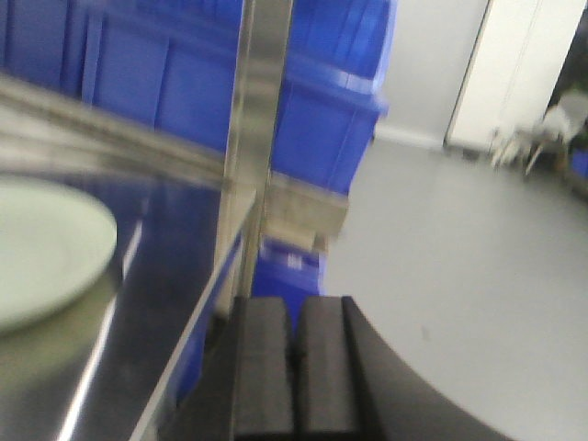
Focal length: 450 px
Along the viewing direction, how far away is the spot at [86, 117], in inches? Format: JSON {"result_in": 27.0}
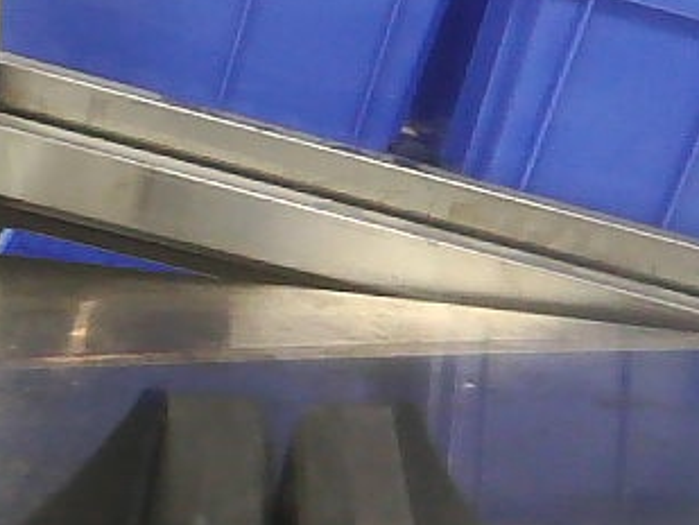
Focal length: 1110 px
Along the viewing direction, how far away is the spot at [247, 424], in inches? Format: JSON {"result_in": 4.2}
